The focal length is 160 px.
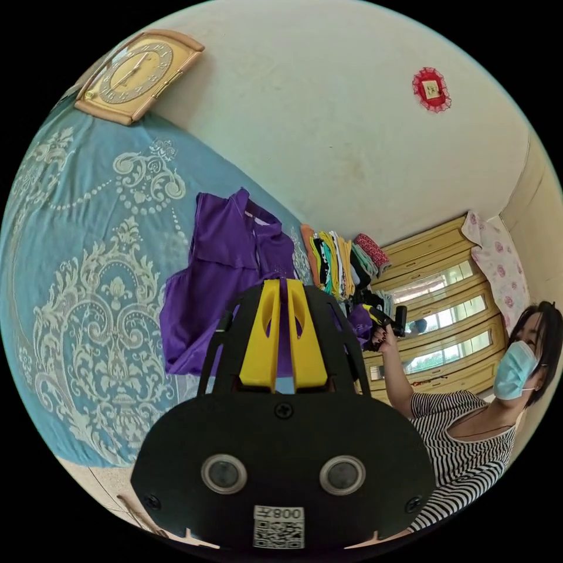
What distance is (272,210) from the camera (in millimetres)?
704

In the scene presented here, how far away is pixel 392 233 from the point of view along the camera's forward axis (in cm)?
125.2

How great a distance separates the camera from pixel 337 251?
79.9cm

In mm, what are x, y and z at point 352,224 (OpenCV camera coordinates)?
(492, -452, 1086)

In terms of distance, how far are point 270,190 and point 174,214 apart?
0.55m

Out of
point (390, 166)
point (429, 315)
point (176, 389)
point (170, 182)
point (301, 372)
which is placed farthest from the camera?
point (429, 315)

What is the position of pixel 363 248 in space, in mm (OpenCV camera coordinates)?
(585, -287, 1131)

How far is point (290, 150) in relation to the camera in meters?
0.53

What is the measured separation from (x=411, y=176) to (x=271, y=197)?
829 millimetres

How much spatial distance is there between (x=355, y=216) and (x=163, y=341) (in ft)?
3.89

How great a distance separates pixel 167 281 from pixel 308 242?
0.73 m

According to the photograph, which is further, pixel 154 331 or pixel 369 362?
pixel 369 362

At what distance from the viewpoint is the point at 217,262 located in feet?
1.22

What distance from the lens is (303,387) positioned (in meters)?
0.06

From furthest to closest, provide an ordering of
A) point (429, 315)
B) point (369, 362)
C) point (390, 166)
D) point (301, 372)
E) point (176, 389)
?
point (369, 362) > point (429, 315) > point (390, 166) > point (176, 389) > point (301, 372)

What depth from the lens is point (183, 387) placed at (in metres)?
0.23

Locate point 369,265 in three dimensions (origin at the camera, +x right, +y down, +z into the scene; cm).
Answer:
(58.7, -14.6, 105.6)

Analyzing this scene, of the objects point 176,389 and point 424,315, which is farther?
point 424,315

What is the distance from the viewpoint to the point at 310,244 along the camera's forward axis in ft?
2.81

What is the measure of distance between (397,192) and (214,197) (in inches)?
40.78

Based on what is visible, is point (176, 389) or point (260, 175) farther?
point (260, 175)

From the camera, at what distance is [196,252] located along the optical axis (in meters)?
0.33

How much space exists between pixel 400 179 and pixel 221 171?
0.93m
